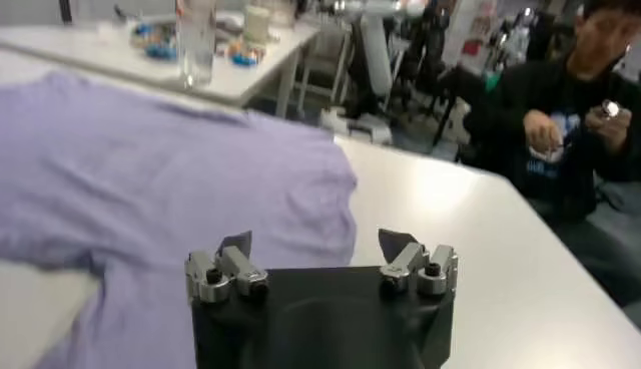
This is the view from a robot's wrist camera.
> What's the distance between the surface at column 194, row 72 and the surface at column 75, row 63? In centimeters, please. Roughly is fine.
About 24cm
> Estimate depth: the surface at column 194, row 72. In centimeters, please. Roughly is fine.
About 71cm
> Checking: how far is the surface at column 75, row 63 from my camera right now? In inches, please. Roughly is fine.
About 27in
